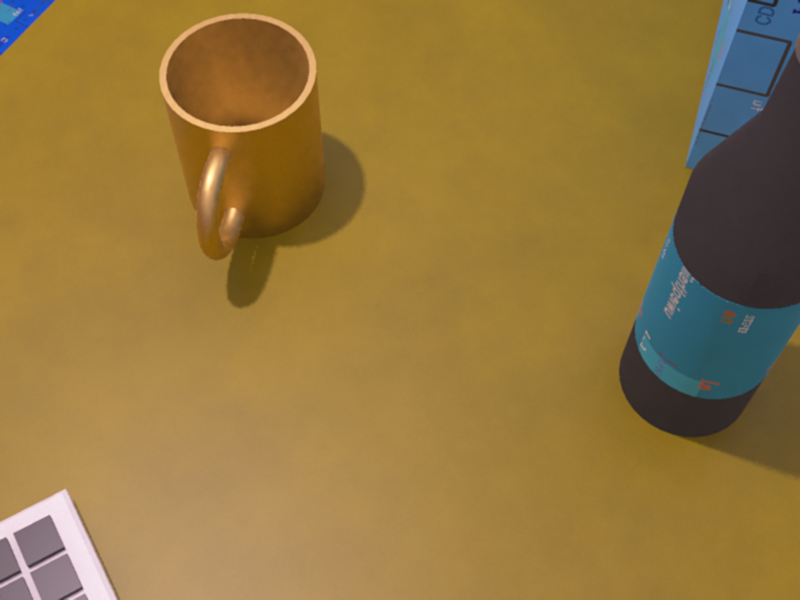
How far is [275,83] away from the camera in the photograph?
55.3 centimetres

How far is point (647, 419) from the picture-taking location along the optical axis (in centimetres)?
50.4

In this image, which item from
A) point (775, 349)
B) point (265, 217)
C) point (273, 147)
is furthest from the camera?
point (265, 217)

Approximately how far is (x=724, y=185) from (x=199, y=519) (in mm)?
258

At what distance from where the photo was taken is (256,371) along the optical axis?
1.697ft

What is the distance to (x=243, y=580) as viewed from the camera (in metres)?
0.468

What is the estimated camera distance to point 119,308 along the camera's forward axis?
0.534 metres

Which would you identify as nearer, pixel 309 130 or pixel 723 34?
pixel 309 130

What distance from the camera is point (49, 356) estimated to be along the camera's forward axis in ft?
1.708

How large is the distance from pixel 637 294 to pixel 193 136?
22.2 centimetres

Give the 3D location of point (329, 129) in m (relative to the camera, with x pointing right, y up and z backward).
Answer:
(-0.037, 0.090, -0.590)

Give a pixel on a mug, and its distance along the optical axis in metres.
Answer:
(251, 159), 0.500 metres

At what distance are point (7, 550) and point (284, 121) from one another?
213 millimetres

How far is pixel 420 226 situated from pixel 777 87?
23.7cm

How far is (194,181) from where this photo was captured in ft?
1.742

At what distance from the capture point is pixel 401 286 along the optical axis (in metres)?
0.541

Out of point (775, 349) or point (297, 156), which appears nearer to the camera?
point (775, 349)

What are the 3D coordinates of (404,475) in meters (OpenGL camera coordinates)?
(0.002, -0.077, -0.492)
